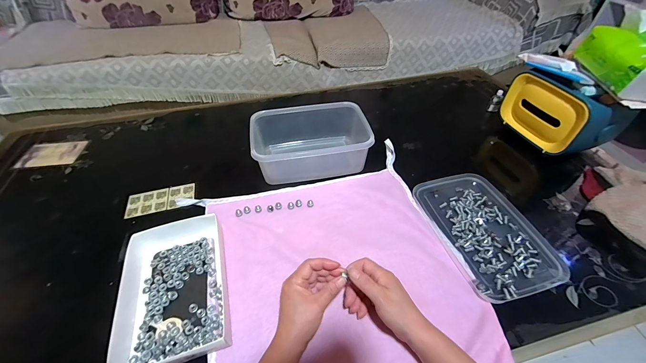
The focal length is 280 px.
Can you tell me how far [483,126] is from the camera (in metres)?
0.77

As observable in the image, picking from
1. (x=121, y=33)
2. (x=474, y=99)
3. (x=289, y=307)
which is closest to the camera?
(x=289, y=307)

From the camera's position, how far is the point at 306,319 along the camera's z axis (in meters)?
0.34

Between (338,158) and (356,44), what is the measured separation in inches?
34.18

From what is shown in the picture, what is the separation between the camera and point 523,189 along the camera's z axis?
2.238ft

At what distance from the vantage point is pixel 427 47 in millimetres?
1362

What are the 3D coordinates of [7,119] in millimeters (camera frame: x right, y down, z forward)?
(-1222, -241, 1068)

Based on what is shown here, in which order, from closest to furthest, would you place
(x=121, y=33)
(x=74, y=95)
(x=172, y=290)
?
(x=172, y=290), (x=74, y=95), (x=121, y=33)

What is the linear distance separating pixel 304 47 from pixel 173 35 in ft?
1.93

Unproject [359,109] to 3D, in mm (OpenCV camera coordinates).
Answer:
(80, -157, 601)

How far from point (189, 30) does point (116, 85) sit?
1.396 ft

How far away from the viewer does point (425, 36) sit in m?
1.34

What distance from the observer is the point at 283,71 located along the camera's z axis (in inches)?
47.36

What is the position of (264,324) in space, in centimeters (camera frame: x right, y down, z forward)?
(-8.2, 20.2, 39.0)

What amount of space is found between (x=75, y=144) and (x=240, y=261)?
1.789 ft

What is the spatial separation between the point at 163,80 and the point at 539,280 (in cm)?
132.8

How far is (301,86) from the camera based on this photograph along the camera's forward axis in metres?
1.26

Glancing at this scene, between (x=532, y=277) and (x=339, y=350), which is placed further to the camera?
(x=532, y=277)

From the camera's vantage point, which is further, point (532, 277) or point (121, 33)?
point (121, 33)

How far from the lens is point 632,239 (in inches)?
17.91

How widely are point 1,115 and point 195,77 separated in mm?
719

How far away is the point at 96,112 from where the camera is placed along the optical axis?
1.16 meters

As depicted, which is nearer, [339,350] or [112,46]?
[339,350]
